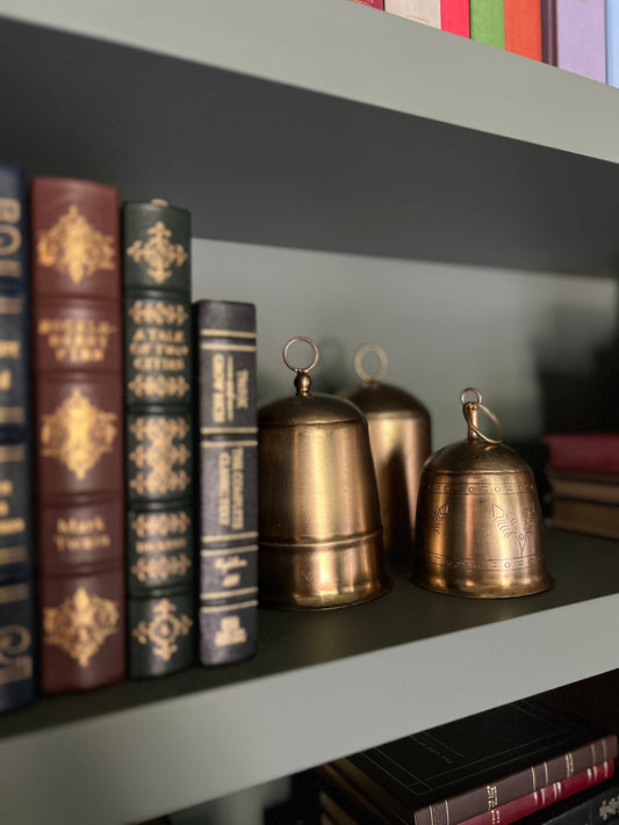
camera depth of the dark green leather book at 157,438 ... 441 millimeters
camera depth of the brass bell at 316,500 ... 555 millimeters
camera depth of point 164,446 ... 443 millimeters
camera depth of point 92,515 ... 424 millimeters
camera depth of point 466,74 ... 498 millimeters
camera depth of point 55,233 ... 420 millimeters
